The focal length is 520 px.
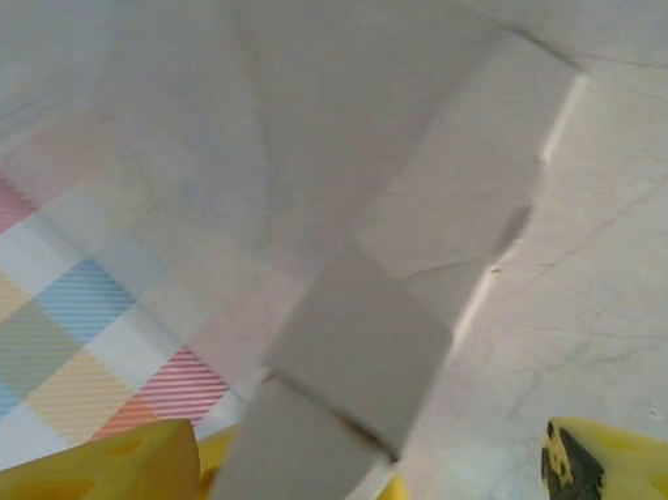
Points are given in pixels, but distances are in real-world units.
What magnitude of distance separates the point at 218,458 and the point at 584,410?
0.205 m

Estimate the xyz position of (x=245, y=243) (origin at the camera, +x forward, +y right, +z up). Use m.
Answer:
(0.362, -0.062, 0.005)

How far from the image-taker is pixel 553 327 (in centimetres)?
22.9

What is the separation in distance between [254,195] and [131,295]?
46.4cm

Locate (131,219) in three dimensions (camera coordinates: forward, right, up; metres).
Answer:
(0.469, -0.181, 0.027)

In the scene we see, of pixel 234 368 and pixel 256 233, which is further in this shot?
pixel 234 368

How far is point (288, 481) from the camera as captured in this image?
0.270ft

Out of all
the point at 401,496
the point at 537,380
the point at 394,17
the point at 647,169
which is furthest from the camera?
the point at 537,380

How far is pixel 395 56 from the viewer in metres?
0.187

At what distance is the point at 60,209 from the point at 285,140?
431 mm

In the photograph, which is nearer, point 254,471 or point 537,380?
point 254,471

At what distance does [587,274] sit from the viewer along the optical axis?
0.198 meters

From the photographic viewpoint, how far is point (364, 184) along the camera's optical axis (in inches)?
9.62

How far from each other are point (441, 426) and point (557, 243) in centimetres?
21.4

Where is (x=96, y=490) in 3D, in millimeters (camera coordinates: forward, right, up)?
(68, -31, -31)

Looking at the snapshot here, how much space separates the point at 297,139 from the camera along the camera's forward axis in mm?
251

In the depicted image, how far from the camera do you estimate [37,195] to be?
60.4 centimetres

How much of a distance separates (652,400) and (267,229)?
0.750ft

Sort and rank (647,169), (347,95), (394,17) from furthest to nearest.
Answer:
(347,95) → (394,17) → (647,169)

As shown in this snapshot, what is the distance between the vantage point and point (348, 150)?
0.235 metres

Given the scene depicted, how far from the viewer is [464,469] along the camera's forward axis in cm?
39.4

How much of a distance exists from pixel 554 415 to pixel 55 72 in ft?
1.281

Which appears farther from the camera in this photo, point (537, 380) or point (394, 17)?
point (537, 380)
